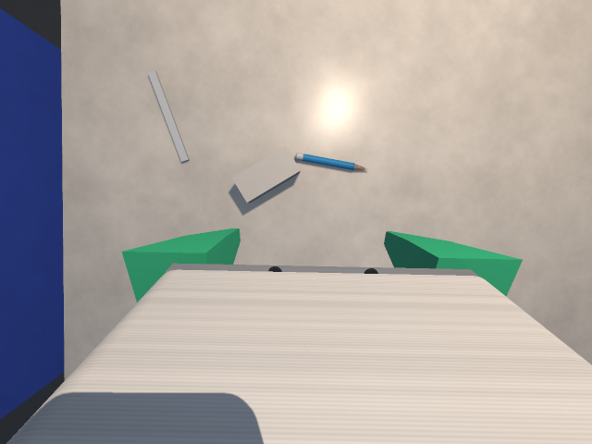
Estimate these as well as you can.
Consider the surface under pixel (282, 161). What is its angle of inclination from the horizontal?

roughly 0 degrees

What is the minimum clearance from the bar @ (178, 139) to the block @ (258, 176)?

roughly 57 mm

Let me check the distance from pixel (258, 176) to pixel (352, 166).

roughly 106 mm

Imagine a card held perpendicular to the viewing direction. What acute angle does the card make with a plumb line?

roughly 85 degrees

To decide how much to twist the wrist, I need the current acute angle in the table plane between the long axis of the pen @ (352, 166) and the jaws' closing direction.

roughly 9 degrees

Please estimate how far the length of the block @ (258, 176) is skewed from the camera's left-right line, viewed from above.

roughly 31 degrees

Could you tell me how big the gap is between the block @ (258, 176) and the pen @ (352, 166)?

roughly 4 mm

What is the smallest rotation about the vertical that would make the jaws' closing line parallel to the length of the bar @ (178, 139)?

roughly 70 degrees

